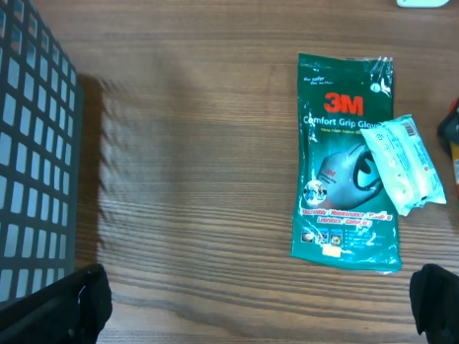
| the green packet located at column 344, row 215 L-R distance from jaws | 11 centimetres to the right |
| the green packet distance to camera | 40 centimetres |
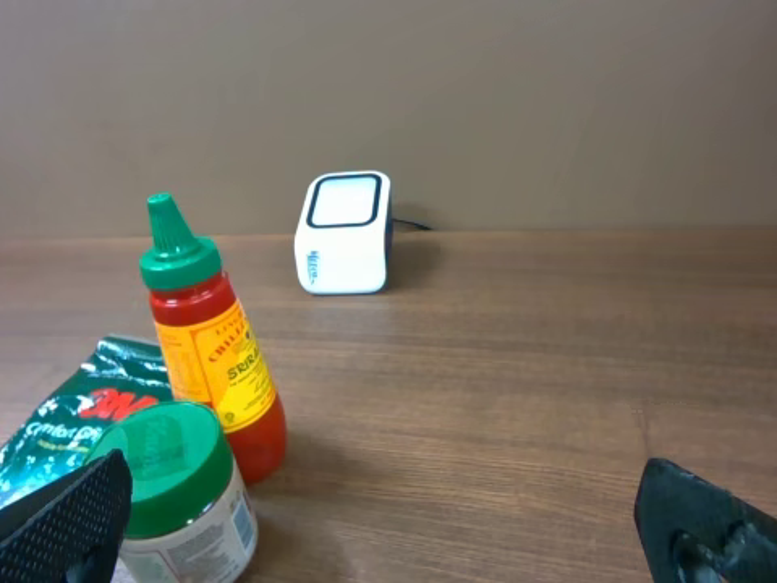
| the white scanner L-R distance from jaws | 4 centimetres to the left |
| the green jar lid located at column 170, row 439 distance to camera | 24 centimetres |
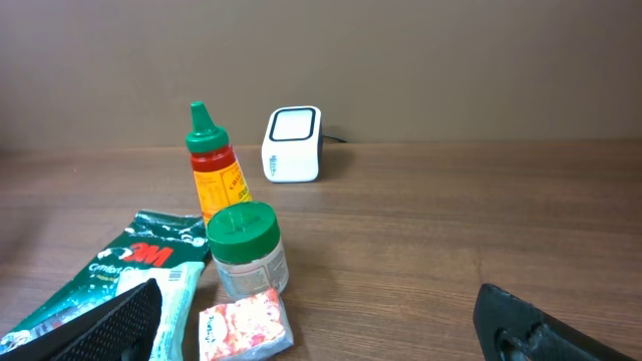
| the green packet L-R distance from jaws | 20 centimetres to the left |
| the green packet distance to camera | 40 centimetres |
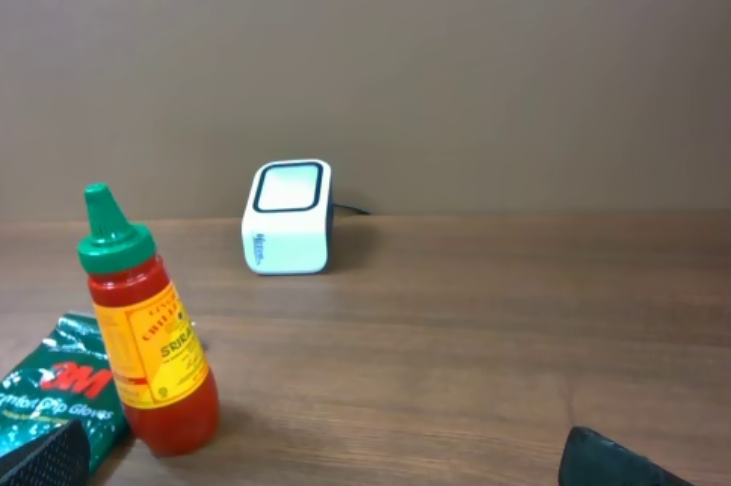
| the green jar lid L-R distance from jaws | 11 centimetres to the left |
| the green jar lid distance to camera | 26 centimetres |
